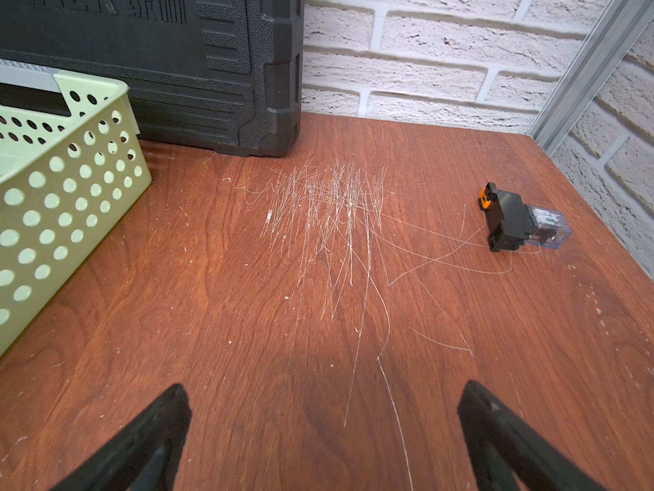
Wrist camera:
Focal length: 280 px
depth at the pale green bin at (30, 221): 162mm
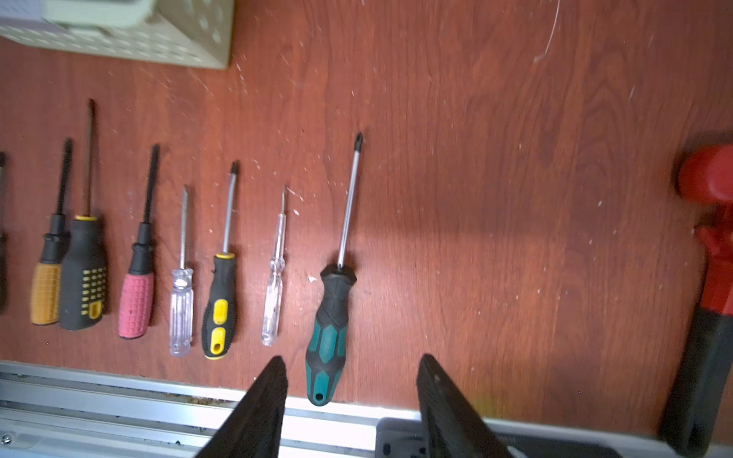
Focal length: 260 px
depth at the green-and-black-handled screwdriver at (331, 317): 198mm
